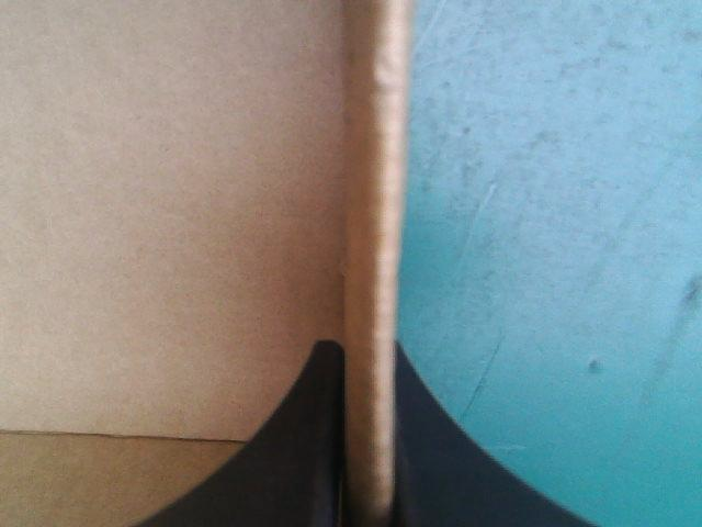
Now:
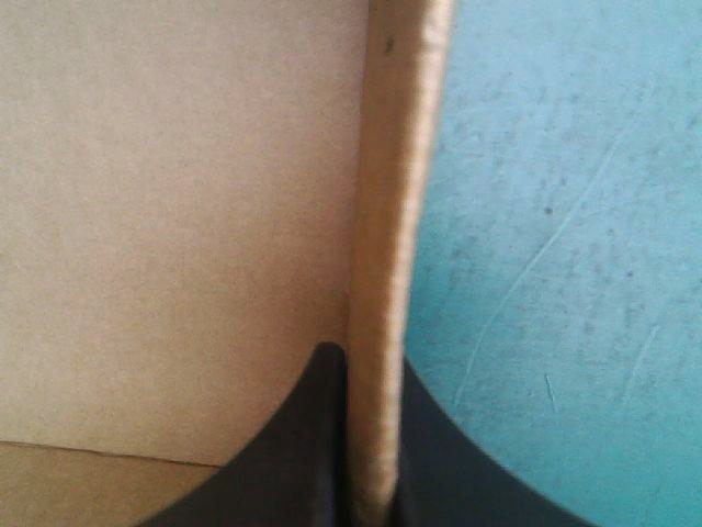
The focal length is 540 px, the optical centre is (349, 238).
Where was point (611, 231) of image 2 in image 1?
[445, 83]
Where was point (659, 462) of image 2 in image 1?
[498, 315]
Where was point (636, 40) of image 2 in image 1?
out of view
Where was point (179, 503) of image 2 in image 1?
on the gripper
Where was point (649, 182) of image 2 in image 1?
[481, 30]
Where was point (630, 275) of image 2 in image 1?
[464, 128]
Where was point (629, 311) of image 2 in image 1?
[464, 165]
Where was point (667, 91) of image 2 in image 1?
out of view
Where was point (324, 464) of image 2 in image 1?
on the gripper
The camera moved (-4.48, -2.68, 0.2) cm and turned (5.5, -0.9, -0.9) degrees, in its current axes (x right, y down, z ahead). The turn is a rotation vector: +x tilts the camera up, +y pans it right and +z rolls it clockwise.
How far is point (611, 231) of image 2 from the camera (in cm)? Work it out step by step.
Match in image 1: (445, 83)
Lens distortion: small
Corrected for the turn = (445, 83) rotated by (-5.5, 0.9, 0.9) degrees = (454, 139)
Parallax in x = 454 − 611 = -157 px
Pixels from centre = 454 − 349 = 105 px
Depth = (focal length × move right − pixels from centre × move ahead) / parallax = (540 × (-4.48) − 105 × 0.2) / (-157) = (-2419.2 − 21) / (-157) = -2440.2 / (-157) = 15.5 cm
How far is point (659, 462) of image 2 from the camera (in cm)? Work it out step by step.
Match in image 1: (498, 315)
Lens distortion: small
Corrected for the turn = (498, 315) rotated by (-5.5, 0.9, 0.9) degrees = (508, 372)
Parallax in x = 508 − 659 = -151 px
Pixels from centre = 508 − 349 = 159 px
Depth = (focal length × move right − pixels from centre × move ahead) / parallax = (540 × (-4.48) − 159 × 0.2) / (-151) = (-2419.2 − 31.8) / (-151) = -2451 / (-151) = 16.2 cm
